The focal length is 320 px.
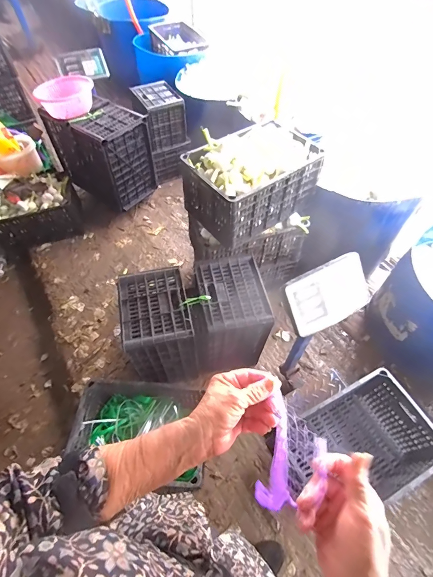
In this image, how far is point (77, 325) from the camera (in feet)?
4.830

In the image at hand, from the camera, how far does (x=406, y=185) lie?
5.205 feet

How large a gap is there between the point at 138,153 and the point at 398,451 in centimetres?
175.4

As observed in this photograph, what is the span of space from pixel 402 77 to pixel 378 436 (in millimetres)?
1602

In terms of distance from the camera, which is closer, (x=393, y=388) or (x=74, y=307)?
(x=393, y=388)

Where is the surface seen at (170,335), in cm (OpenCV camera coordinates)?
(-14.7, 14.8, 100.0)

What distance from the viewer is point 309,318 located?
2.699ft

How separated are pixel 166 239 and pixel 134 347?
3.083ft

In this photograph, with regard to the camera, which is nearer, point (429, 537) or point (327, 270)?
point (327, 270)

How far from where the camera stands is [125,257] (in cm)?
171.3

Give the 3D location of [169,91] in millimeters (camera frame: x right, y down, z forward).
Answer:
(-284, -1192, 1903)

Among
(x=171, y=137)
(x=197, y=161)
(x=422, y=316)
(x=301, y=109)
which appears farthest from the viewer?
(x=171, y=137)

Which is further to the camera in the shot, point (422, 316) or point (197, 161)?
point (422, 316)

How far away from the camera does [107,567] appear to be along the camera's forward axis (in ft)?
0.814

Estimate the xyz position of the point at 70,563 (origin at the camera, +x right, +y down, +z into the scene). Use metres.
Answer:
(-0.113, 0.213, 0.245)

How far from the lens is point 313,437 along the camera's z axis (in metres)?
0.361

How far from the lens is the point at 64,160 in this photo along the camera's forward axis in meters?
1.829

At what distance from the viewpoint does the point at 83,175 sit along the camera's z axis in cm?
186.8

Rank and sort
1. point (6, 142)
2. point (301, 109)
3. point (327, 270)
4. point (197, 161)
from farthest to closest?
1. point (6, 142)
2. point (301, 109)
3. point (197, 161)
4. point (327, 270)

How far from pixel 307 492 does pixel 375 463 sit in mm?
1053

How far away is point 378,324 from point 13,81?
2.566 m

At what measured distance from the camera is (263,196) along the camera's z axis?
1052 millimetres

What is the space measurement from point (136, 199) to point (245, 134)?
86.0 centimetres
